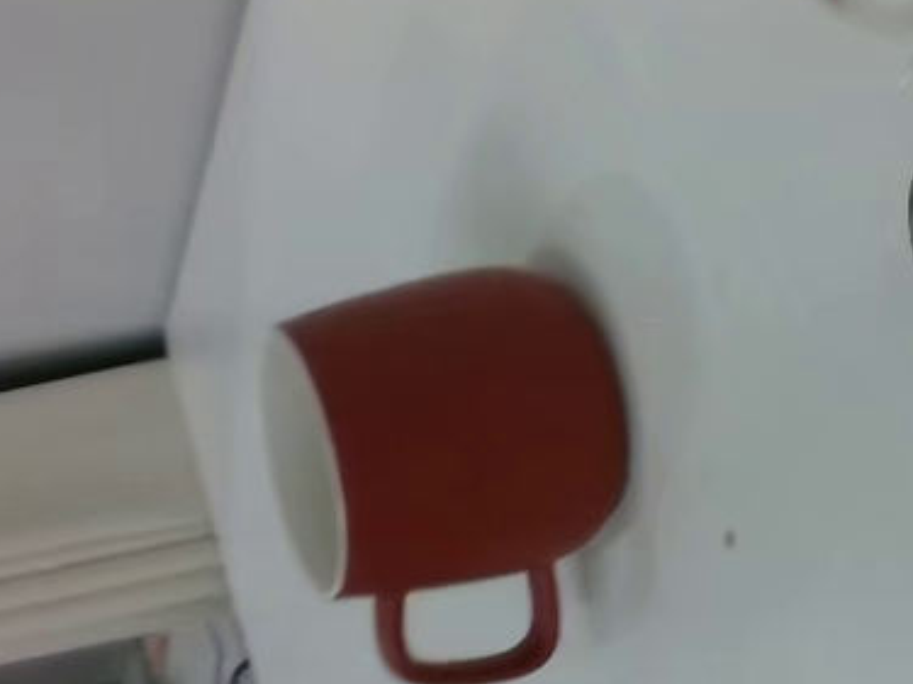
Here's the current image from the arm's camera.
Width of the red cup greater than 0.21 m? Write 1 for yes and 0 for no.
0
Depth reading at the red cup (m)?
0.397 m
